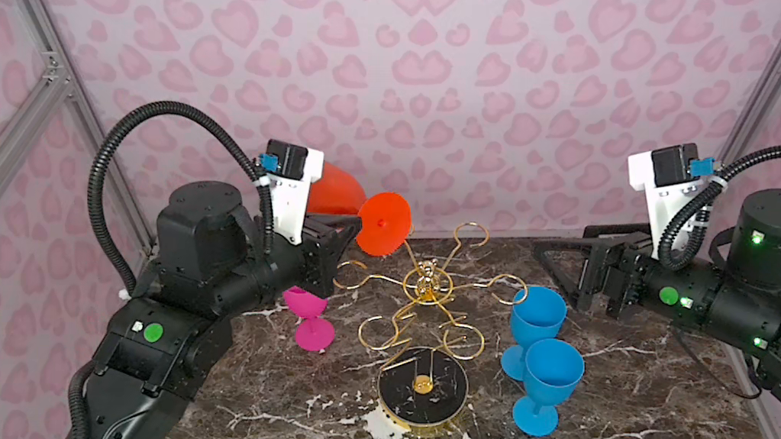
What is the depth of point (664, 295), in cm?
47.6
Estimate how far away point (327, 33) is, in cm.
94.0
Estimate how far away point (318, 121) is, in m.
1.059
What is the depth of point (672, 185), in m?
0.461
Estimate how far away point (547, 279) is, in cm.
115.5
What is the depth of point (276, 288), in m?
0.537
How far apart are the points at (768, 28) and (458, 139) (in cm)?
53.0
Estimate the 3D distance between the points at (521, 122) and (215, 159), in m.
0.592
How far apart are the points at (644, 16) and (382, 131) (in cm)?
47.6
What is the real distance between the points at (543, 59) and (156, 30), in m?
0.639
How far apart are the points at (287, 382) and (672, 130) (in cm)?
85.2
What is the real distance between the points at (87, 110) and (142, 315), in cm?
72.3
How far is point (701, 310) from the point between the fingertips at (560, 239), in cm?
15.4
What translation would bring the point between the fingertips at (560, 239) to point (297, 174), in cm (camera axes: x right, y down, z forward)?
-25.6, -5.7, -4.2
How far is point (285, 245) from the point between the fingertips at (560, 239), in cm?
27.1
